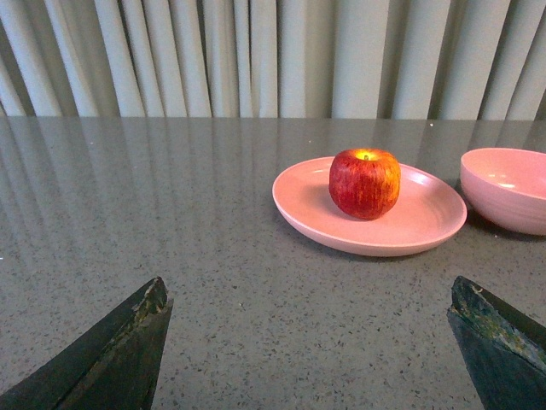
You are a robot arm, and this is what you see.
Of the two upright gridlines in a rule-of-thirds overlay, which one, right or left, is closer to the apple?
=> Right.
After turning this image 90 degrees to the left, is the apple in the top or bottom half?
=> Top.
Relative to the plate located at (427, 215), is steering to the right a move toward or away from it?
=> Toward.
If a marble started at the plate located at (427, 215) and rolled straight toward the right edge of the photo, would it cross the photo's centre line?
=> No.
